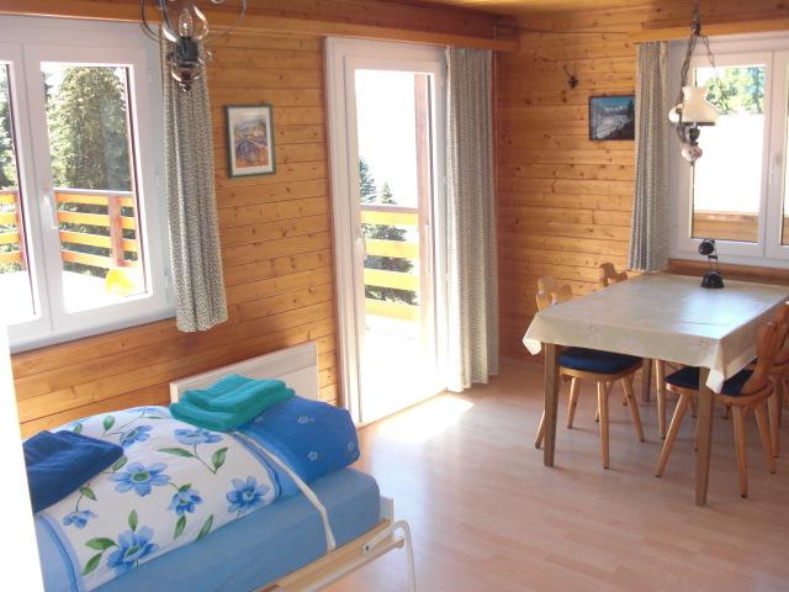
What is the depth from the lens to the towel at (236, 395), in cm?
297.3
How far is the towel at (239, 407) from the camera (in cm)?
296.0
